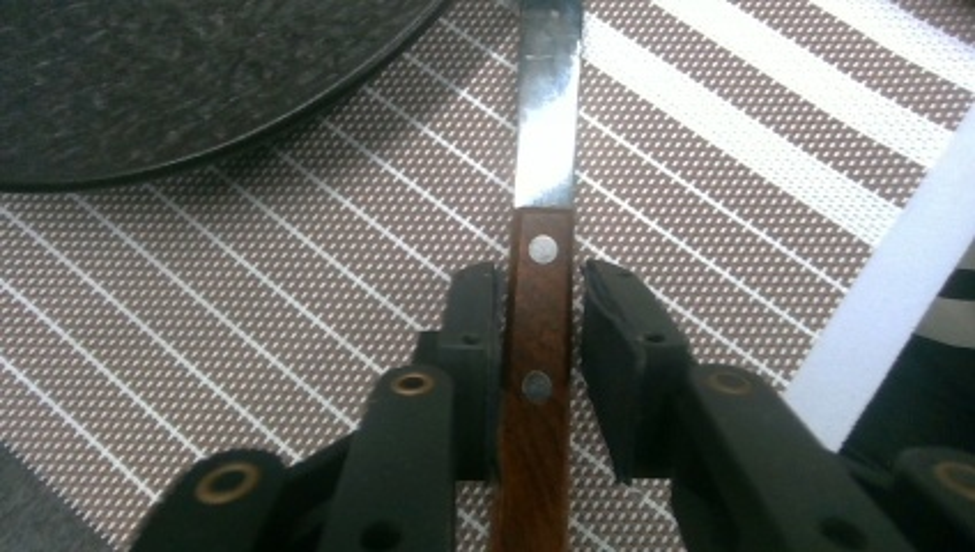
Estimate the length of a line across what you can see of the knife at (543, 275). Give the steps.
Actual span ≈ 1.1 cm
Opposite edges: (512, 275), (571, 276)
Span in pixels = √((571 - 512)² + (276 - 275)²) = 59 px
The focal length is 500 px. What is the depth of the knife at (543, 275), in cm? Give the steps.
Distance from the camera = focal length × actual span / span in pixels = 500 × 1.1 / 59 = 9.3 cm
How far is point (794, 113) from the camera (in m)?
0.119
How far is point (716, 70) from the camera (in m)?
0.121
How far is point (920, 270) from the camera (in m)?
0.112
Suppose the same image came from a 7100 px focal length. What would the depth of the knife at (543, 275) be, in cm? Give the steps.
Distance from the camera = focal length × actual span / span in pixels = 7100 × 1.1 / 59 = 132.4 cm
